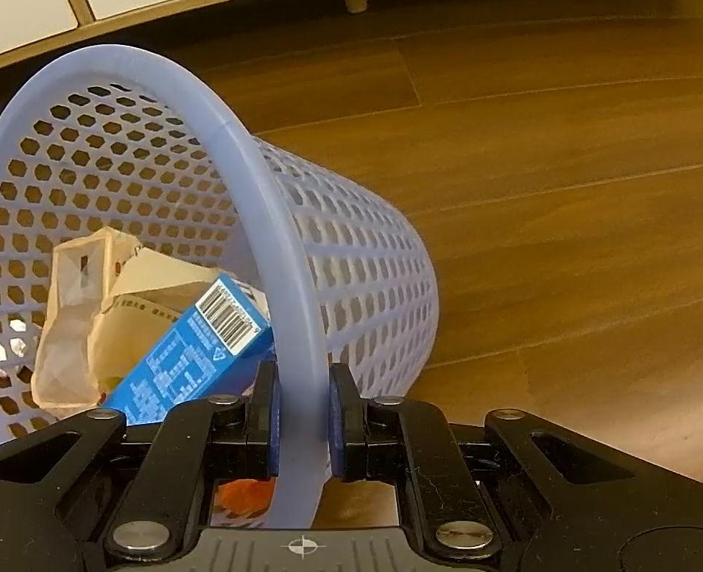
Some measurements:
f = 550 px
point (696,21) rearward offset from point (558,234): 7.2 inches
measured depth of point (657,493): 2.6 inches
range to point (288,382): 4.8 inches
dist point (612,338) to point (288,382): 13.8 inches
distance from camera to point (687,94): 21.5 inches
